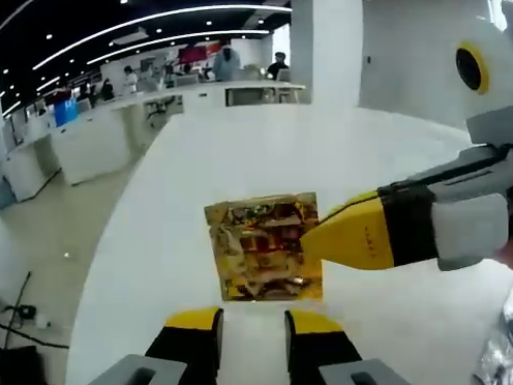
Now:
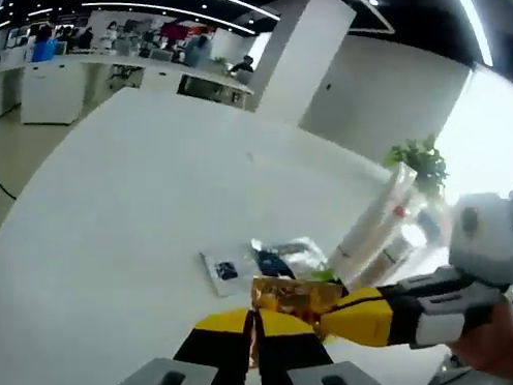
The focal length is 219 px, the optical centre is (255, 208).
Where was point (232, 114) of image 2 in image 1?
[319, 111]
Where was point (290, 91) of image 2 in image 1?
[337, 74]
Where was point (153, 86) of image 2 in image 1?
[197, 108]
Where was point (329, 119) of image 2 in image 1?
[383, 92]
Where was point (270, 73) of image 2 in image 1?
[311, 62]
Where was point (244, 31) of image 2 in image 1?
[258, 33]
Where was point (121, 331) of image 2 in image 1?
out of view
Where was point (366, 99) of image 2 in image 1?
[412, 60]
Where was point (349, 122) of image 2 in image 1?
[404, 89]
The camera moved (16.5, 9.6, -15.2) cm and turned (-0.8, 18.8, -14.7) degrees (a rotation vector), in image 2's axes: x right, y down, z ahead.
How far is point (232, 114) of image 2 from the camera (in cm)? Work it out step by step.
Match in image 1: (319, 111)
Lens distortion: too large to triangulate
Depth by eye ≈ 84.8 cm
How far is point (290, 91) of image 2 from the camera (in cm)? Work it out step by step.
Match in image 1: (337, 74)
Lens distortion: too large to triangulate
Depth by eye ≈ 238.4 cm
